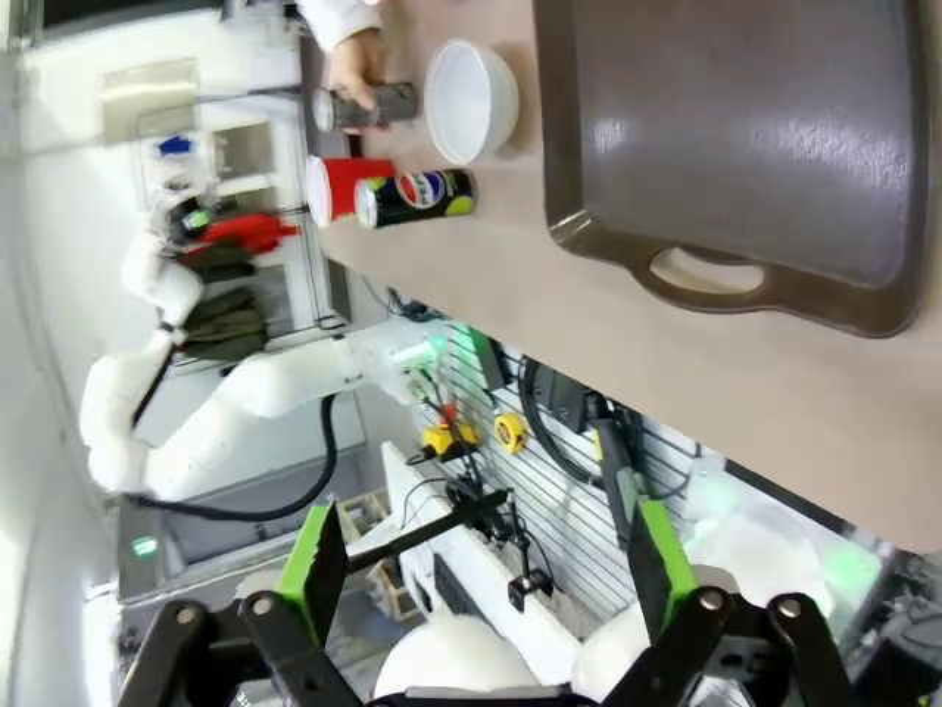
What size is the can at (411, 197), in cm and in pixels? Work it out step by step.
Physical size ≈ 12.2 cm
Edge pixels: (357, 205), (473, 189)
Size in pixels = √((473 - 357)² + (205 - 189)²) = 117 px
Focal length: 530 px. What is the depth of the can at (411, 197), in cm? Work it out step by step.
Distance from the camera = focal length × physical size / size in pixels = 530 × 12.2 / 117 = 55.3 cm
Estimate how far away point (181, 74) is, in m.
3.270
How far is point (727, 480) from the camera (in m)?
0.506
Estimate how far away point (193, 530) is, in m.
4.748
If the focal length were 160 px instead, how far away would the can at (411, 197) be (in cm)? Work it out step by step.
Distance from the camera = focal length × physical size / size in pixels = 160 × 12.2 / 117 = 16.7 cm
